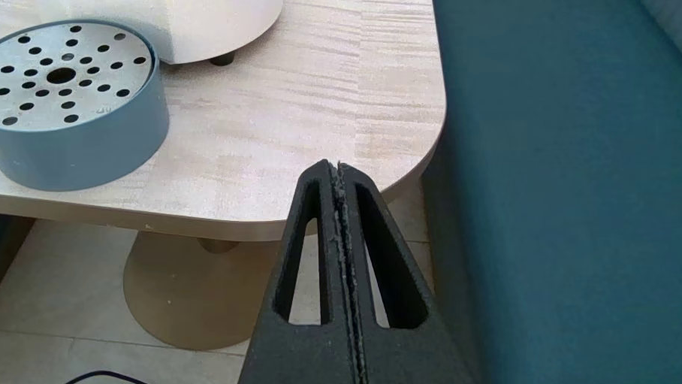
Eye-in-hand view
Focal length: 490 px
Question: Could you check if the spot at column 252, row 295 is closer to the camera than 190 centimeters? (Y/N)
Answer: Y.

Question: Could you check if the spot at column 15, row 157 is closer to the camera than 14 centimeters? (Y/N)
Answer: N.

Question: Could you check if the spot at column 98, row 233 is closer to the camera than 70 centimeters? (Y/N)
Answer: N.

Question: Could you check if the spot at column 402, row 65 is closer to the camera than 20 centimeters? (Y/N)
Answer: N.

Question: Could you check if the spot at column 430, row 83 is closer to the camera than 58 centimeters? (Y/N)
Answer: Y.

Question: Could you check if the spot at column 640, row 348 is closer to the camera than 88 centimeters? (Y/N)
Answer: Y.

